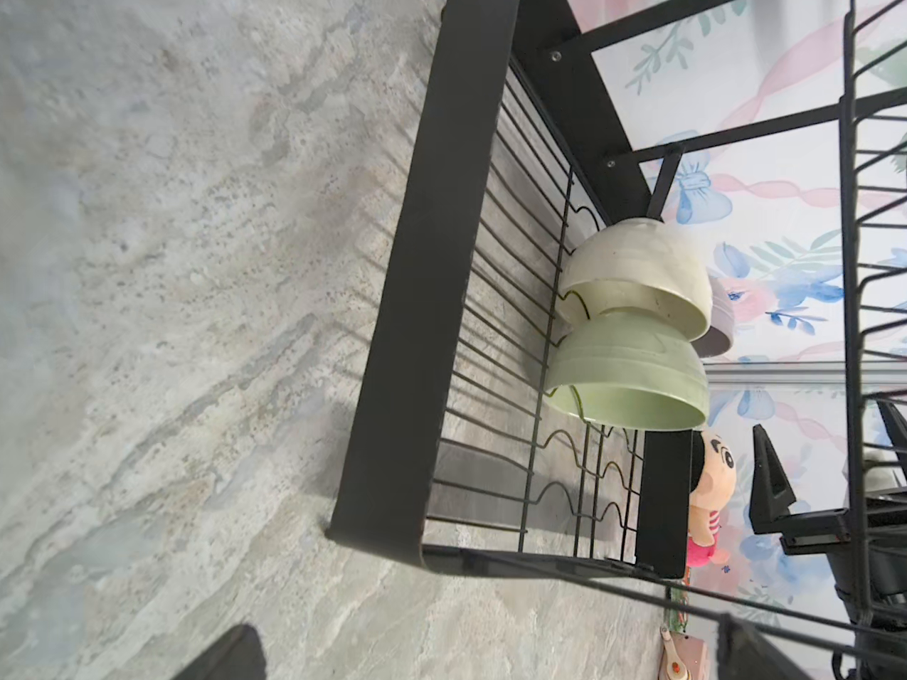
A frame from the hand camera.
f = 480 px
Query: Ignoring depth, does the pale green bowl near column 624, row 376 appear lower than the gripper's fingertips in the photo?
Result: no
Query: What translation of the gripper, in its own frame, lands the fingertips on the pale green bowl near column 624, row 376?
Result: 3.1in to the right, 1.7in down, 7.6in forward
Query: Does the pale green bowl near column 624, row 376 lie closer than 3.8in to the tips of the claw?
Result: no
